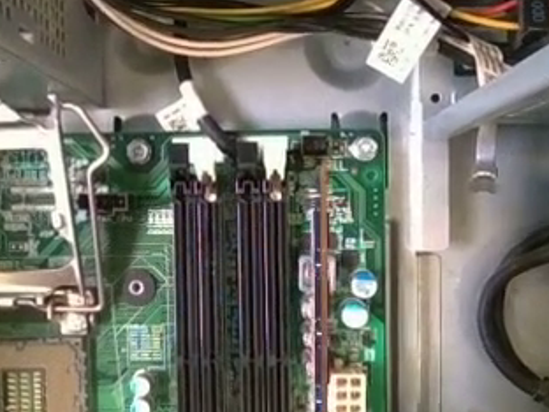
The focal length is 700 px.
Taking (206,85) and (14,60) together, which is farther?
(206,85)

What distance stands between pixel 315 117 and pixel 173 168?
5.6 centimetres

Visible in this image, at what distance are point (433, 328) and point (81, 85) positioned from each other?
5.49 inches

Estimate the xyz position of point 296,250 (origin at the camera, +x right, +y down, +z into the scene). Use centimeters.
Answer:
(0.7, 1.4, 22.1)

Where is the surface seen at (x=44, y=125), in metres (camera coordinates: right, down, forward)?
(-0.065, -0.023, 0.199)

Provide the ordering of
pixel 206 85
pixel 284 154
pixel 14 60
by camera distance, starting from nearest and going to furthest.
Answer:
pixel 14 60 → pixel 284 154 → pixel 206 85

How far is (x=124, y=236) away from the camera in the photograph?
22.4 cm

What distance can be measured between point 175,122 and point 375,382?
0.11m

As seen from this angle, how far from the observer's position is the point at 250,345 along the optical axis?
0.22 m

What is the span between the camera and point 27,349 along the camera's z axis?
0.22 m

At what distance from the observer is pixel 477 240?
238 mm

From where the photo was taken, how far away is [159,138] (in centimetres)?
22.4

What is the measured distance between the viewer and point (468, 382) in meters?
0.24

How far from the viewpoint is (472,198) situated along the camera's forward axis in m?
0.24

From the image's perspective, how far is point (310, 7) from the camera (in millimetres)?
225

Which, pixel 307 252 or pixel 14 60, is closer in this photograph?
pixel 14 60

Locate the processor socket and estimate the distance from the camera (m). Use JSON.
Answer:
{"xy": [21, 393], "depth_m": 0.223}

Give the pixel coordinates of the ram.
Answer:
(322, 340)

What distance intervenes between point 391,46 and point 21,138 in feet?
0.36
